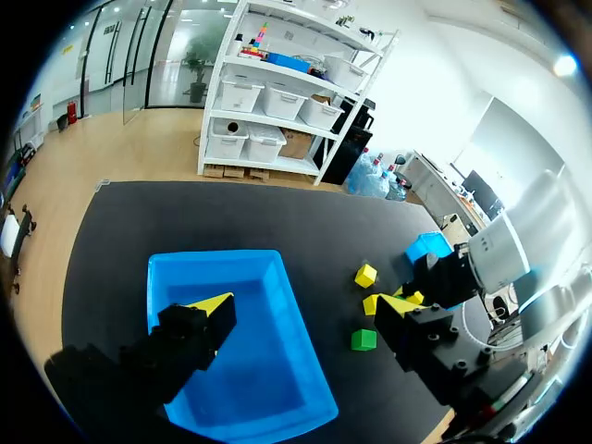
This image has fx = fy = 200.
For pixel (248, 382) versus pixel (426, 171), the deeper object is pixel (426, 171).
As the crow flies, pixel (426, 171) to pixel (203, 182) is 3.45 m.
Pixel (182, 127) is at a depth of 1.75 m.
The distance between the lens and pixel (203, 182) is 0.38 m.
